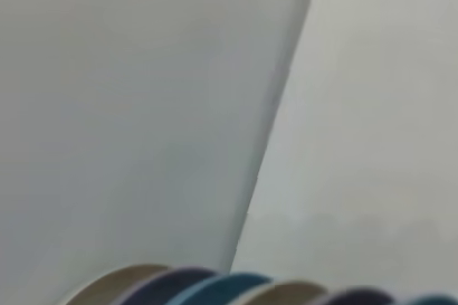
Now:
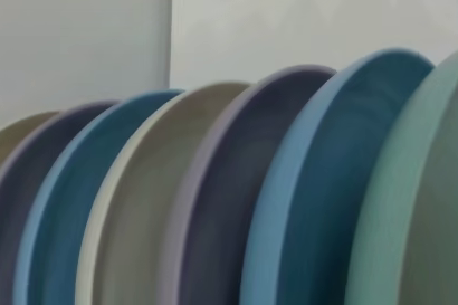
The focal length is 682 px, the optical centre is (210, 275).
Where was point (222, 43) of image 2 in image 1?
[282, 232]
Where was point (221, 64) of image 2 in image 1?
[277, 248]
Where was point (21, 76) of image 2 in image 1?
[125, 235]
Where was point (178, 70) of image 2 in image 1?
[239, 243]
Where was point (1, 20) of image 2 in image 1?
[122, 191]
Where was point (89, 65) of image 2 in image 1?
[176, 233]
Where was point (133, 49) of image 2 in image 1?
[211, 225]
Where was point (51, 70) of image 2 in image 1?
[148, 234]
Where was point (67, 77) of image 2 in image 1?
[157, 240]
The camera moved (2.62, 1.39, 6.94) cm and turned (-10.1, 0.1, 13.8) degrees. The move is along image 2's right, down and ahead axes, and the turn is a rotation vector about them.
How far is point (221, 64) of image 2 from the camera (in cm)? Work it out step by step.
Same point in image 1: (277, 248)
Lens distortion: small
Without the rotation = (277, 248) rotated by (10.1, -0.1, -13.8) degrees = (254, 111)
Disparity in y = 111 - 64 = 47 px
Pixels from centre = 111 - 275 = -164 px
Depth = (focal length * move down - pixels from centre * move ahead) / disparity = (682 * 1.39 - (-164) * 6.94) / 47 = (947.98 - (-1138.16)) / 47 = 2086.14 / 47 = 44.4 cm
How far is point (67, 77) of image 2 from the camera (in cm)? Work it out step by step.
Same point in image 1: (157, 240)
Lens distortion: small
Without the rotation = (157, 240) rotated by (10.1, -0.1, -13.8) degrees = (133, 133)
Disparity in x = 133 - 67 = 66 px
Pixels from centre = 133 - 210 = -77 px
Depth = (focal length * move right - pixels from centre * move ahead) / disparity = (682 * 2.62 - (-77) * 6.94) / 66 = (1786.84 - (-534.38)) / 66 = 2321.22 / 66 = 35.2 cm
